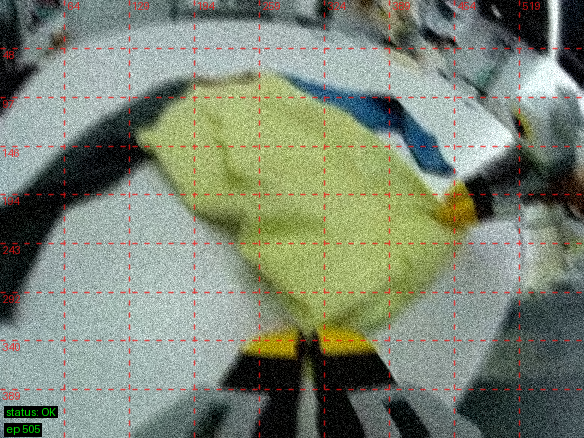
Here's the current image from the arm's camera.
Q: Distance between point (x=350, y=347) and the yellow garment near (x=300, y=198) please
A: ~5.0 in.
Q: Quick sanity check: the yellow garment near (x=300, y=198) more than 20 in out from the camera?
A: No.
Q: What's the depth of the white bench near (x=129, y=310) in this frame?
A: ~5.0 in.
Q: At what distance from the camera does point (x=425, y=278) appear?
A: ~7.3 in.
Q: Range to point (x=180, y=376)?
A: ~4.5 in.
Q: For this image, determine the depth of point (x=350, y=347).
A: ~3.4 in.
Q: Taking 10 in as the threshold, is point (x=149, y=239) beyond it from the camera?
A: No.
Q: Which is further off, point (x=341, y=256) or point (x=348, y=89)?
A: Point (x=348, y=89).
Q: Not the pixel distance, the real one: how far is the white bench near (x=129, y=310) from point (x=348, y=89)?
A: ~19.3 in.
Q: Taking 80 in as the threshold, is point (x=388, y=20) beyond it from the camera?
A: No.
